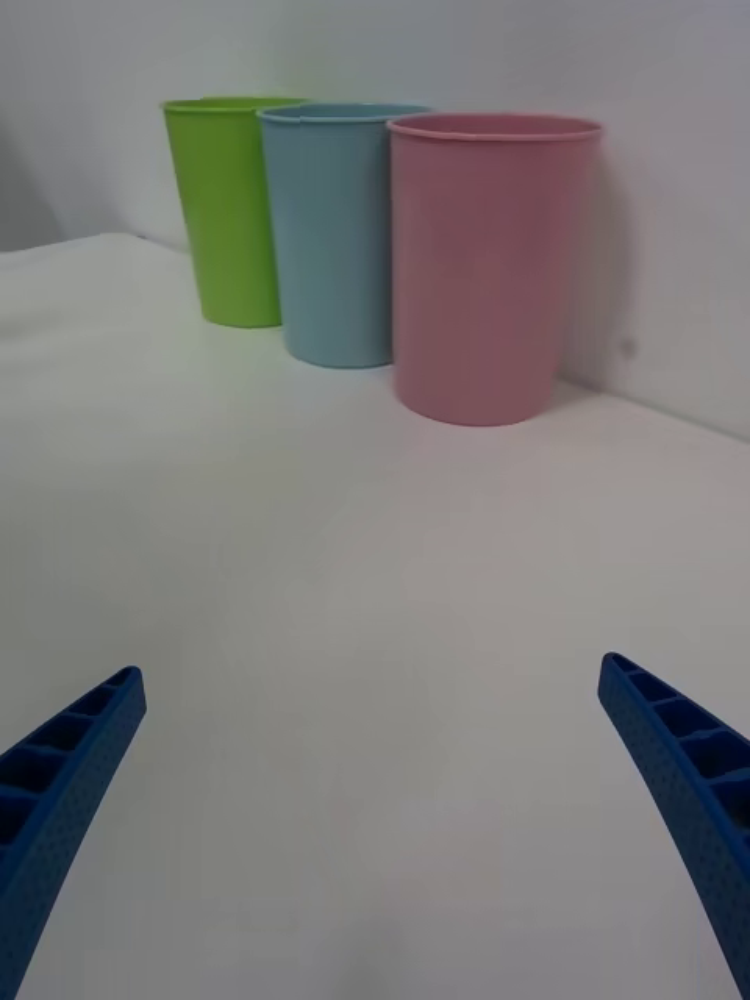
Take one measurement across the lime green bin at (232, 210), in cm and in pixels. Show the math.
True span ~ 26.9 cm
Edge pixels: (236, 97), (236, 327)
Apparent span = 327 - 97 = 230 px
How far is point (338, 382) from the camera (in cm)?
60.4
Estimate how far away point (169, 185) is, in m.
0.932
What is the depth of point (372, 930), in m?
0.229
